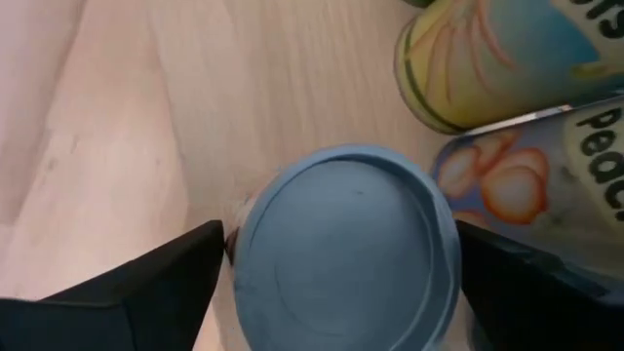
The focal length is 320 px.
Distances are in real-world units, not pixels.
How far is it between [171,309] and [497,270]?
82 millimetres

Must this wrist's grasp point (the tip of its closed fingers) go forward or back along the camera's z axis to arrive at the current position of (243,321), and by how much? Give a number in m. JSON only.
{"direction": "back", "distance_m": 0.021}

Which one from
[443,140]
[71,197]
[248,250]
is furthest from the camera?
[71,197]

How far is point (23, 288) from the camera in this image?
220 mm

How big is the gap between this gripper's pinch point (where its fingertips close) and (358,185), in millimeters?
22

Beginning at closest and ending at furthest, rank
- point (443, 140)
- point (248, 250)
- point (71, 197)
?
point (248, 250)
point (443, 140)
point (71, 197)

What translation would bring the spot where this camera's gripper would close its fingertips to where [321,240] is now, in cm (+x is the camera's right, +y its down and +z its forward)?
(-0.7, 0.0, -1.4)

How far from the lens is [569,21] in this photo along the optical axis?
0.300 ft

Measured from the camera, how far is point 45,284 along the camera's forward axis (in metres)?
0.22

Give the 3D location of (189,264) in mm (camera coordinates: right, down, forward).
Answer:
(-30, 22, 80)

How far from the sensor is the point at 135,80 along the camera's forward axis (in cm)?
25.4

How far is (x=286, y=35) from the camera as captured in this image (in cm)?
14.3

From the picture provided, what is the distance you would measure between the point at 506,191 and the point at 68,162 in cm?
28.2

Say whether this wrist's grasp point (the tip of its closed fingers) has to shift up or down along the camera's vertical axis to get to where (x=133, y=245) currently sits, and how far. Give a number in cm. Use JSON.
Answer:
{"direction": "down", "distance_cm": 3.4}

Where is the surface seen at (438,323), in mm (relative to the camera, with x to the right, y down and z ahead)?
(39, 44, 94)

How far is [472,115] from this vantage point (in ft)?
0.47

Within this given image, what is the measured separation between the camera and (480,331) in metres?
0.16

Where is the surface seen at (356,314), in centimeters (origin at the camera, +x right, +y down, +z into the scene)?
(1.5, 4.3, 9.8)

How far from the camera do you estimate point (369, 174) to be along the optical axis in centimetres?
9.5

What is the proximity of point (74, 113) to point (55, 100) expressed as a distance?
1.6 centimetres

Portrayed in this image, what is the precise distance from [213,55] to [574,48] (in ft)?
0.42

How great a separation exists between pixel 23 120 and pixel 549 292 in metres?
0.31

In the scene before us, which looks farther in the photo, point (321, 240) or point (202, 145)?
point (202, 145)

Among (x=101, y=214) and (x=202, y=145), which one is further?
(x=101, y=214)

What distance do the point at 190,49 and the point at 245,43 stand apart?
2.3 centimetres

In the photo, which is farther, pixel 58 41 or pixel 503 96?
pixel 58 41

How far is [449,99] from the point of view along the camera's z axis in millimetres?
142
